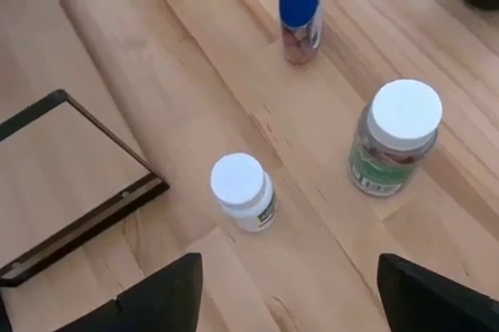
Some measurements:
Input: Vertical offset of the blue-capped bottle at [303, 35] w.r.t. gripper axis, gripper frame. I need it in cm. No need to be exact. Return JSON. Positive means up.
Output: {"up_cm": 9}
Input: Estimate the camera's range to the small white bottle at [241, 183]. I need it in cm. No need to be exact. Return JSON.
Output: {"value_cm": 29}
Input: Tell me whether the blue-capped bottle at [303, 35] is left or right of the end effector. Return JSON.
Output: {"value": "right"}
